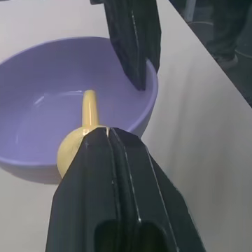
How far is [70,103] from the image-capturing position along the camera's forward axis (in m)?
0.226

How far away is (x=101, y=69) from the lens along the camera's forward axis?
22.2cm

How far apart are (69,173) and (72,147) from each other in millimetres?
58

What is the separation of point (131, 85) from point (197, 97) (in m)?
0.213

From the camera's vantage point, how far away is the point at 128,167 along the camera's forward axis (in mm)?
68

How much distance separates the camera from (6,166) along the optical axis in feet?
0.467

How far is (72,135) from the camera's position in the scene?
0.130m

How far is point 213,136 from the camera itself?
349 mm

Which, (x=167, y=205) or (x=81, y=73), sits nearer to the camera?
(x=167, y=205)

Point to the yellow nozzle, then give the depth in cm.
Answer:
(89, 105), 15.0 cm

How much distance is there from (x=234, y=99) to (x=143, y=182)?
35.1 centimetres

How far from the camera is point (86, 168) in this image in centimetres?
6.7

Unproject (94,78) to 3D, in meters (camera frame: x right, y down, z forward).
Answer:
(-0.027, -0.039, 0.228)

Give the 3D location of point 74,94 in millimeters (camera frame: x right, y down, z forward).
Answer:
(-44, -27, 232)

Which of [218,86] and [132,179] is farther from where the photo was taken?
[218,86]

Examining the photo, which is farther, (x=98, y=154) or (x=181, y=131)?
(x=181, y=131)

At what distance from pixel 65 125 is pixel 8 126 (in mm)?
45

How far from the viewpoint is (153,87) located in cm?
17.4
